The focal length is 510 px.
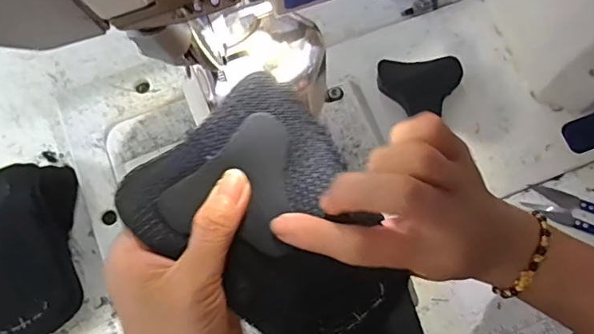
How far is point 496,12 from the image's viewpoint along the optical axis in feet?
1.484

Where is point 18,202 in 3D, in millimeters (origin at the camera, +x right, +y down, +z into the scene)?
(-202, 28, 386)

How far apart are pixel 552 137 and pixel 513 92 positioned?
0.050m

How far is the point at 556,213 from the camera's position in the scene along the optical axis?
0.401 m

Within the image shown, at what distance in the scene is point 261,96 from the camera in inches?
9.83

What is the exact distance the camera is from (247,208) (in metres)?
0.245

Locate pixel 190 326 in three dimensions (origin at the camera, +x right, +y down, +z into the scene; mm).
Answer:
(-44, 67, 213)

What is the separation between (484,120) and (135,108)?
0.294 m

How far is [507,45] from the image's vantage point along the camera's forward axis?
446 millimetres

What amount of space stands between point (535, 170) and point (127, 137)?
0.337 meters

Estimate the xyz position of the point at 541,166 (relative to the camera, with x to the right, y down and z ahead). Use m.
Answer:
(0.202, 0.000, 0.410)

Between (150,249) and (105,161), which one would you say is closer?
(150,249)

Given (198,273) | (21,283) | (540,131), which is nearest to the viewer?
(198,273)

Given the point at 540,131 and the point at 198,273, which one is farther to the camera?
the point at 540,131

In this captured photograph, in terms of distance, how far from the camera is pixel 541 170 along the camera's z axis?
409 mm

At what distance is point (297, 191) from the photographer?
247 millimetres

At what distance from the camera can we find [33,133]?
1.562 ft

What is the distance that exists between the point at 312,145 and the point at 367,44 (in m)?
0.228

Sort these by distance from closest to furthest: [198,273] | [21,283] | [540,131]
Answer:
[198,273] → [21,283] → [540,131]

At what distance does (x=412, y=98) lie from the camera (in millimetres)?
424

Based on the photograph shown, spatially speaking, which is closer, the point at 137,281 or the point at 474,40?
the point at 137,281

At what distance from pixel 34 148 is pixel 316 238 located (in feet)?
1.131

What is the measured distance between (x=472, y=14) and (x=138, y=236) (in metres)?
0.366
